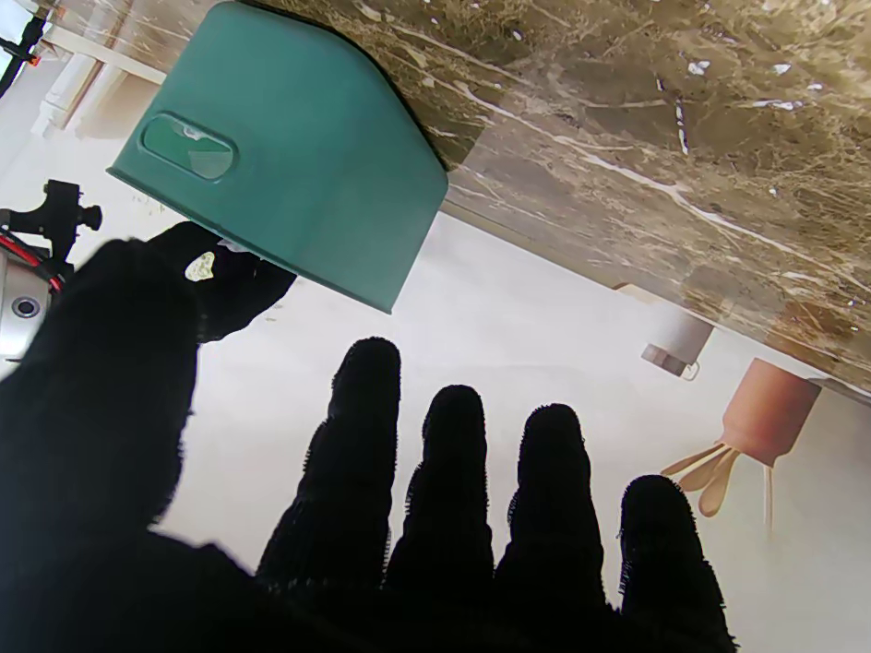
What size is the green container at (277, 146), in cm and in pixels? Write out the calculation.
Real size ≈ 23.9 cm
Edge pixels: (167, 77), (434, 216)
Size in pixels = √((434 - 167)² + (216 - 77)²) = 301 px
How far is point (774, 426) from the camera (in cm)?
53.6
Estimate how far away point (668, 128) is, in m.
0.23
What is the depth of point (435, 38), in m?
0.26
